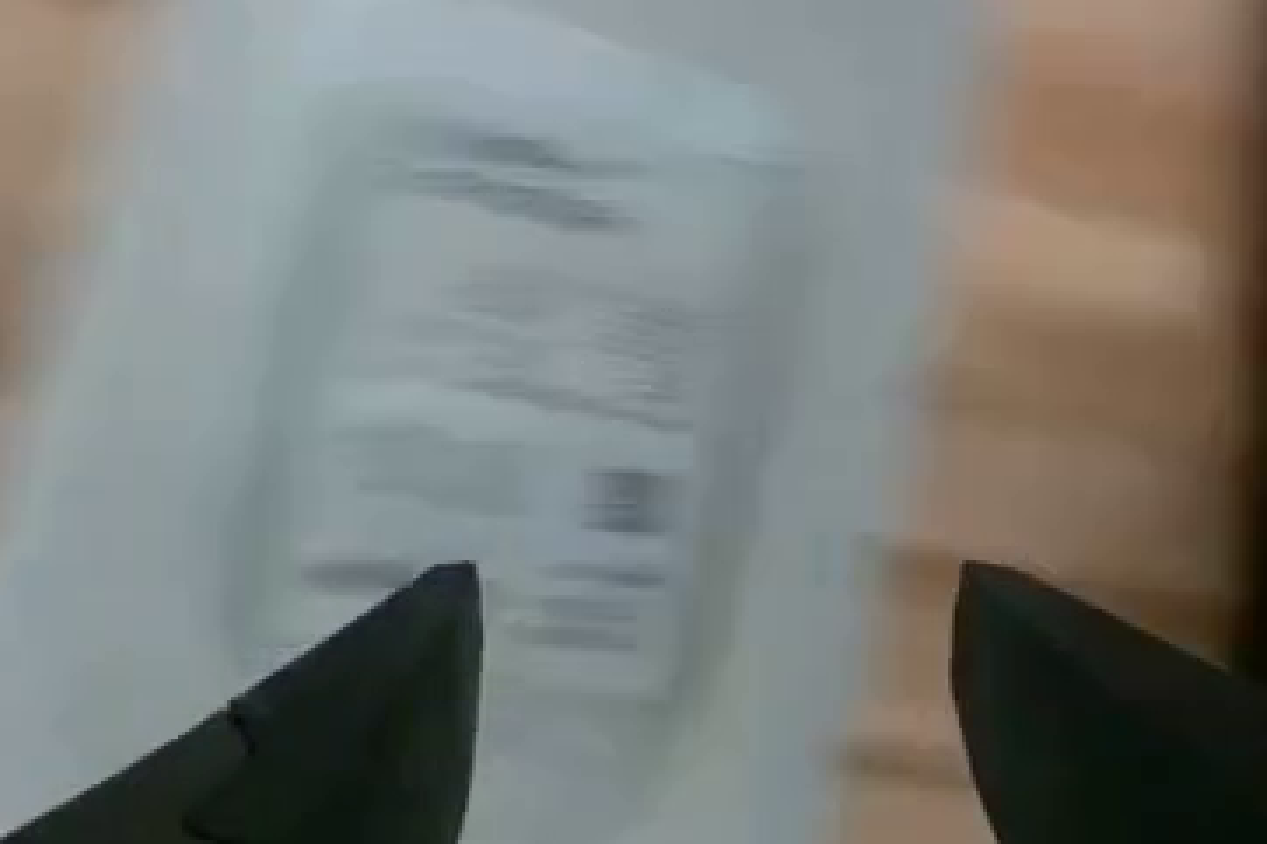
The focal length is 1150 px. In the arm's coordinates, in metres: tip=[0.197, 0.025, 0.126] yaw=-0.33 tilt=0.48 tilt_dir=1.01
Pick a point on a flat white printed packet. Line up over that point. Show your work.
Flat white printed packet: at (516, 379)
Going straight down, the gripper lands at: (611, 594)
Offset right in the picture ≈ -0.020 m
Offset up in the picture ≈ 0.043 m
Picture right, in the arm's axes = (cos(yaw), sin(yaw)) = (cos(-0.33), sin(-0.33)) = (0.946, -0.324)
Picture up, in the arm's axes = (-sin(yaw), cos(yaw)) = (0.324, 0.946)
Move = offset right * picture right + offset up * picture up = -0.020 * (0.946, -0.324) + 0.043 * (0.324, 0.946) = (-0.005, 0.047) m
Target = tip + move = (0.197, 0.025) + (-0.005, 0.047) = (0.192, 0.072) m
Length of the move = sqrt((-0.005)^2 + 0.047^2) = 0.047 m
Lined up to begin with (within 0.02 m)? 0.047 >= 0.02, so no
